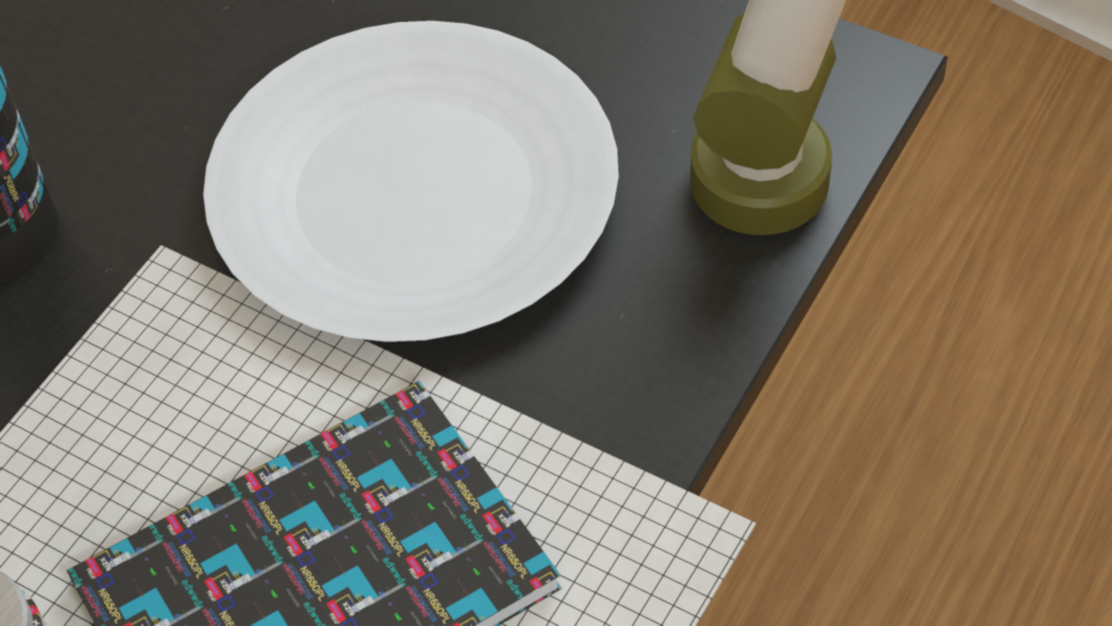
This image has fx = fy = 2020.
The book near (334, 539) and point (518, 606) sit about 0.11 metres from each other.
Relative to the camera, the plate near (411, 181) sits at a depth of 1.32 metres.
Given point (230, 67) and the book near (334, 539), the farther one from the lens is point (230, 67).
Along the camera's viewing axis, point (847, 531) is 1.85 metres out.
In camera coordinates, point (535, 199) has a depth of 1.30 metres.
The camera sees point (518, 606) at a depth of 1.13 metres.
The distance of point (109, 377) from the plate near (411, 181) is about 0.23 metres.
